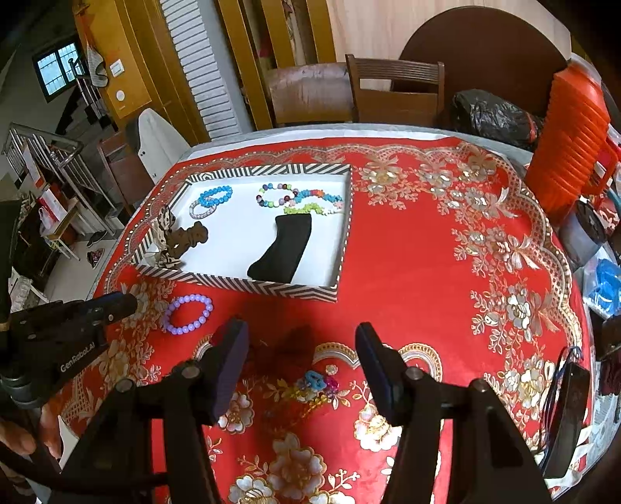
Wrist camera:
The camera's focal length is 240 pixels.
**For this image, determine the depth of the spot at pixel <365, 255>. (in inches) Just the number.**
11.6

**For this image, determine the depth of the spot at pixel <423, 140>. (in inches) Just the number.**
17.8

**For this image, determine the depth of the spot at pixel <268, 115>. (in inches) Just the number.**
38.2

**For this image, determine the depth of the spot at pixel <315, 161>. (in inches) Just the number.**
17.4

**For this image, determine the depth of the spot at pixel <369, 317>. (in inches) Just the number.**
9.8

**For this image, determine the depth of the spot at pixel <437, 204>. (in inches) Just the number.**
12.9

